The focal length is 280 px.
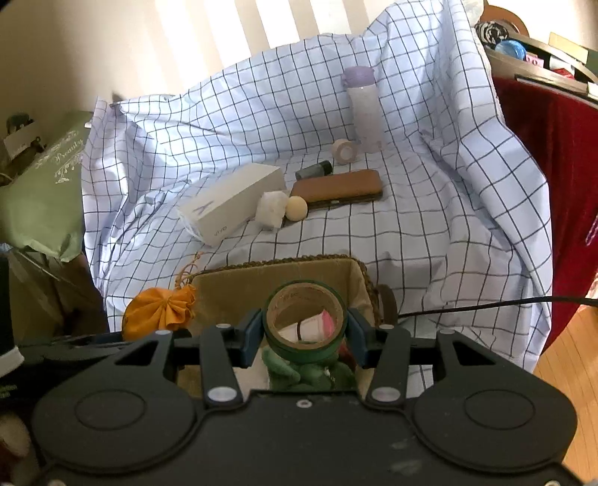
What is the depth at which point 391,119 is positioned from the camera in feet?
1.826

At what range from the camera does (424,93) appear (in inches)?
20.07

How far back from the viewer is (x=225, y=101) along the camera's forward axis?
1.903 feet

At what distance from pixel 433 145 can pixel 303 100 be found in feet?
1.013

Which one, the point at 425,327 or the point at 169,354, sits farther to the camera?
the point at 425,327

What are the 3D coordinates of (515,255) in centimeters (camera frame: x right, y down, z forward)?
(26.0, 0.9, 27.5)

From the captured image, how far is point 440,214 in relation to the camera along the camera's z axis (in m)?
0.352

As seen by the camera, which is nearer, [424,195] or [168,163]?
[424,195]

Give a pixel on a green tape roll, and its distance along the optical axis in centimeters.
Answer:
(304, 323), 28.6 centimeters

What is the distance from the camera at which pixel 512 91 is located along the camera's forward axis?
0.244 metres

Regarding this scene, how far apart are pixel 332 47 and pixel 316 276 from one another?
50.6 centimetres

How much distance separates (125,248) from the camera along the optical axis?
494 millimetres

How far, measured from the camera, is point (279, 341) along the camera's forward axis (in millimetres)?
119

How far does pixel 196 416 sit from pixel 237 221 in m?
0.415

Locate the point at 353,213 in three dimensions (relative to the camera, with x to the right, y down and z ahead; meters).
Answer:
(0.066, -0.049, 0.393)

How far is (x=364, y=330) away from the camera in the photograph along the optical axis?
10.1 centimetres

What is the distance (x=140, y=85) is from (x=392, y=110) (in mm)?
680

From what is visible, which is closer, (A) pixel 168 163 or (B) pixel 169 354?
(B) pixel 169 354

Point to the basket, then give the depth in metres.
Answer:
[277,275], 0.338 metres
